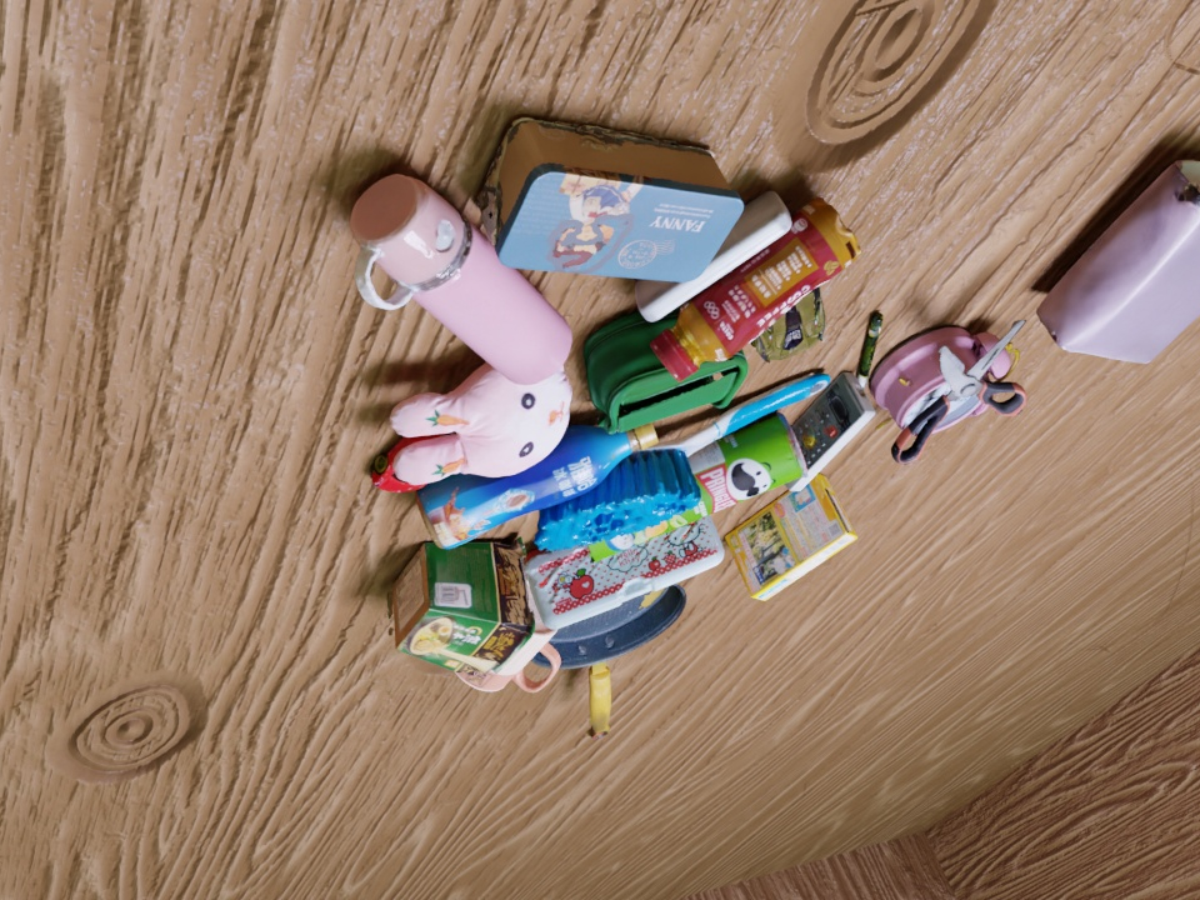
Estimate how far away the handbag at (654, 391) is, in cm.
98.1
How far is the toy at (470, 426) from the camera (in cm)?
93.0
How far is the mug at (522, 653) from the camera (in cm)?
124.8
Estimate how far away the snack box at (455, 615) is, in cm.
113.6
